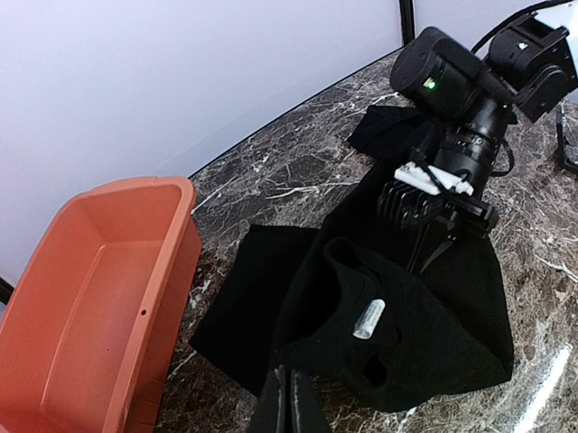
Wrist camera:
Query: quick q: point (x=276, y=417) farther from cam than point (x=228, y=63)? Write 1 for yes and 0 for no.
Result: 0
Query: quick q: point (x=503, y=281) farther from cam than point (x=249, y=207)? Write 1 for yes and 0 for no.
Result: 0
Query: quick q: point (x=143, y=150) farther from cam than point (x=254, y=257)? Write 1 for yes and 0 for no.
Result: 1
Query: Depth to point (x=501, y=169), please. Answer in cm. Just the number.
Result: 38.6
Query: Estimate the distance that separates point (x=228, y=63) and point (x=249, y=207). Answer in cm. Just the number.
Result: 28.6
